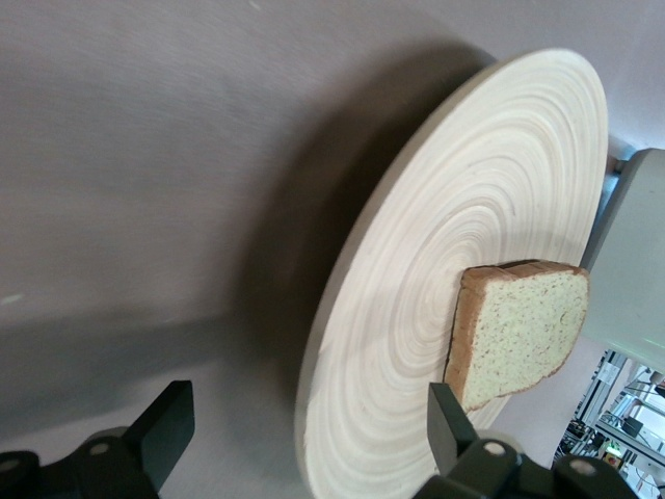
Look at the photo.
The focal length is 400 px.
- lateral offset of the toast near (520, 332) from the gripper fingers?
- 0.139 metres to the right.
- What is the depth value of the toast near (520, 332)?
- 0.280 metres.
